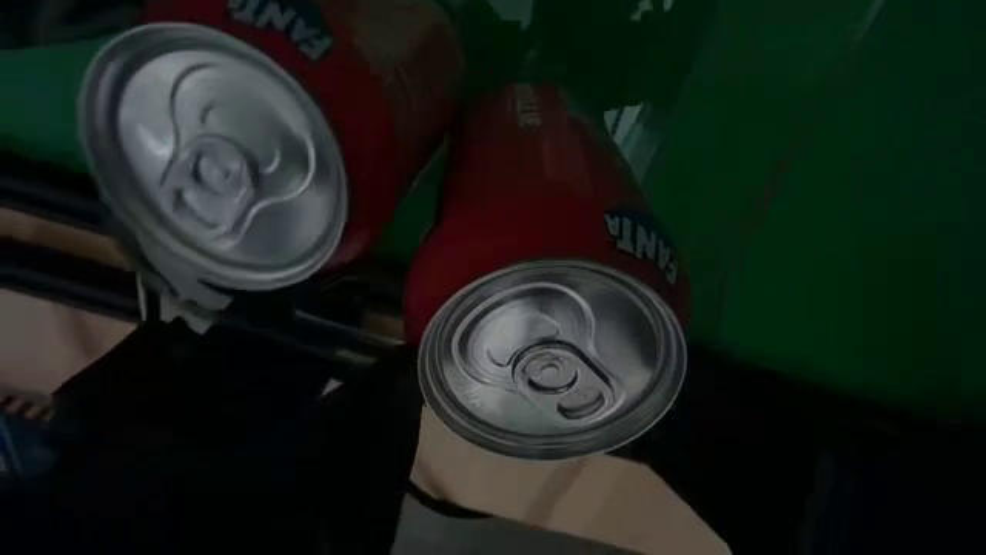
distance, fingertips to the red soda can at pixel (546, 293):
0.025 meters
